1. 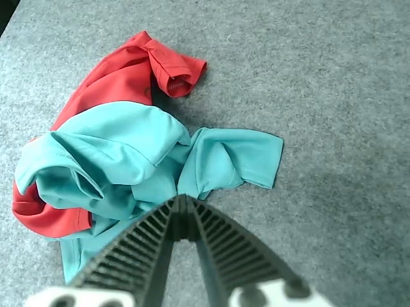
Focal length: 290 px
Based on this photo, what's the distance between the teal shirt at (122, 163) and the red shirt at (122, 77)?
Going straight from the teal shirt at (122, 163) to the red shirt at (122, 77) covers 3.9 inches.
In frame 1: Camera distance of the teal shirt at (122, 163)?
The teal shirt at (122, 163) sits 9.4 inches from the camera.
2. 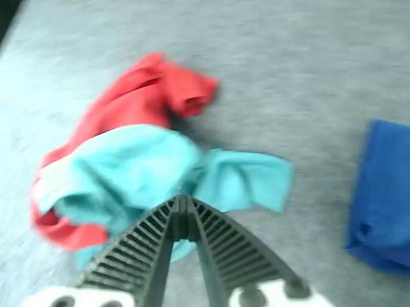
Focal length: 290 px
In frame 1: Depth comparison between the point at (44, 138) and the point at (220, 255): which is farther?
Of the pair the point at (44, 138) and the point at (220, 255), the one farther out is the point at (44, 138).
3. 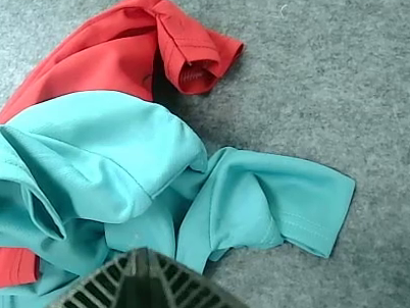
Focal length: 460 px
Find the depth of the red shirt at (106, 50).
In this image, the depth of the red shirt at (106, 50) is roughly 11.6 inches.
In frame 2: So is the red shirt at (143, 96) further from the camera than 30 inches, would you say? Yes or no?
no
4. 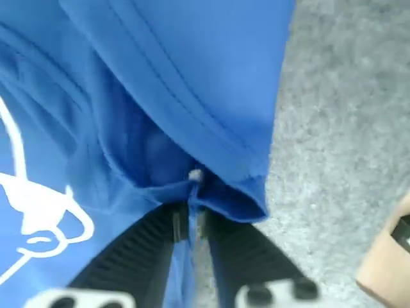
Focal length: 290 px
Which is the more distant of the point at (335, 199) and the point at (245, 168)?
Comparing how far the point at (335, 199) and the point at (245, 168) are from the camera, the farther is the point at (335, 199).
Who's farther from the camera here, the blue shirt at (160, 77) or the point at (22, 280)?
Of the blue shirt at (160, 77) and the point at (22, 280), the camera is farther from the point at (22, 280).
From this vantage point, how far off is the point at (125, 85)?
The photo places the point at (125, 85) at a depth of 4.0 inches.
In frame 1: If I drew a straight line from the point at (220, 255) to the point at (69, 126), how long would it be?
Measured in 3D, the distance from the point at (220, 255) to the point at (69, 126) is 8.5 inches.
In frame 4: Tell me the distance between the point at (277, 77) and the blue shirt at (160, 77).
The distance from the point at (277, 77) to the blue shirt at (160, 77) is 1.7 inches.
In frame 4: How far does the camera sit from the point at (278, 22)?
The distance from the camera to the point at (278, 22) is 4.0 inches.
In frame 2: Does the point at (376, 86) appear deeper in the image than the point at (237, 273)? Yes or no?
yes
